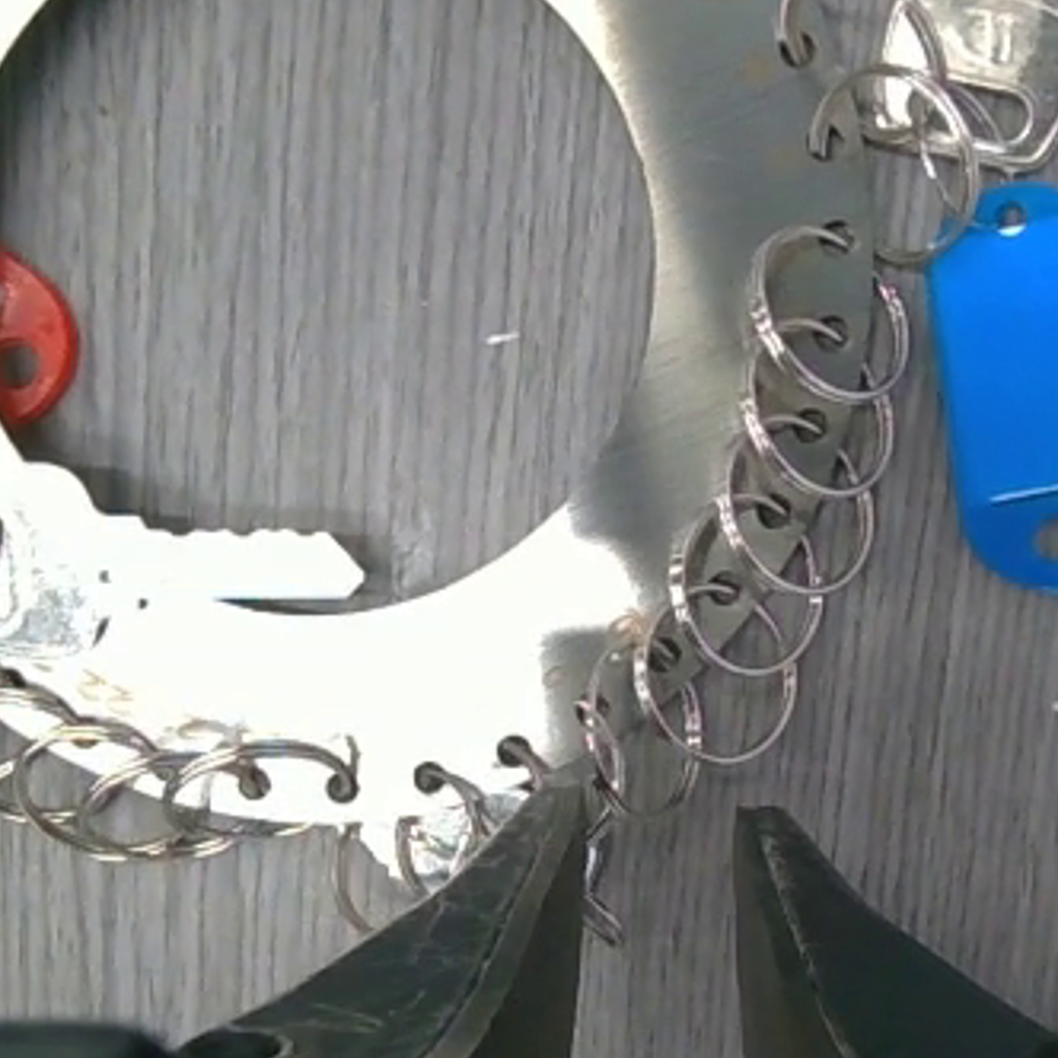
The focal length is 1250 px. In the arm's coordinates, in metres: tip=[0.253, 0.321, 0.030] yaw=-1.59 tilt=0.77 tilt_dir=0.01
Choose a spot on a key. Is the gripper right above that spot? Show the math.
Key: pixel (1011, 46)
Where the gripper would land: (655, 809)
Error right in the image ≈ 0.042 m
Error up in the image ≈ 0.095 m
Image right, in the arm's axes = (cos(yaw), sin(yaw)) = (cos(-1.59), sin(-1.59)) = (-0.019, -1.000)
Image up, in the arm's axes = (-sin(yaw), cos(yaw)) = (1.000, -0.019)
Move = error right * image right + error up * image up = 0.042 * (-0.019, -1.000) + 0.095 * (1.000, -0.019) = (0.094, -0.044) m
New position = tip + move = (0.253, 0.321) + (0.094, -0.044) = (0.347, 0.277) m
Distance to move = sqrt(0.094^2 + (-0.044)^2) = 0.104 m
Lined up (within 0.02 m)? 0.104 >= 0.02, so no
